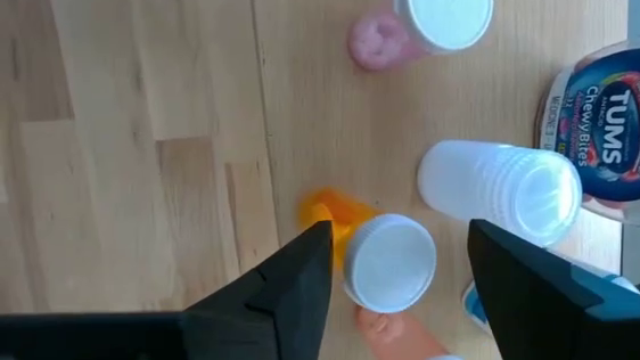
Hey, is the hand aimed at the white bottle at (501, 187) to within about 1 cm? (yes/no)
No.
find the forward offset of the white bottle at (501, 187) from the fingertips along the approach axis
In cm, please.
1.3 cm.
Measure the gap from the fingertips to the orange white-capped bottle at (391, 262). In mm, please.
10 mm.
